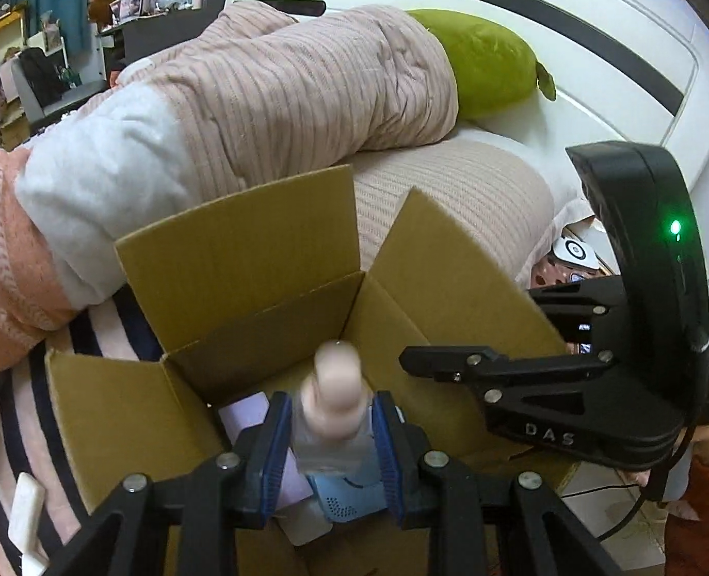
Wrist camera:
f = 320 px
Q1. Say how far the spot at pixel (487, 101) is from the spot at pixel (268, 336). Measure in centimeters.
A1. Just about 46.7 centimeters.

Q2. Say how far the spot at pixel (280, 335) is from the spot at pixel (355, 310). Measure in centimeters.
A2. Just about 5.5 centimeters.

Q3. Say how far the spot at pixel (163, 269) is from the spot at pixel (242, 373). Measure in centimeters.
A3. Just about 10.9 centimeters.

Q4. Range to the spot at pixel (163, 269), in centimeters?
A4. Somewhere near 13.1 centimeters.

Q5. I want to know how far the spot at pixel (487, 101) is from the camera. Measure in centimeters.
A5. Its depth is about 40.1 centimeters.

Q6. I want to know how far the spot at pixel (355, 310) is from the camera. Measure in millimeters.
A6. Close to 224 millimeters.

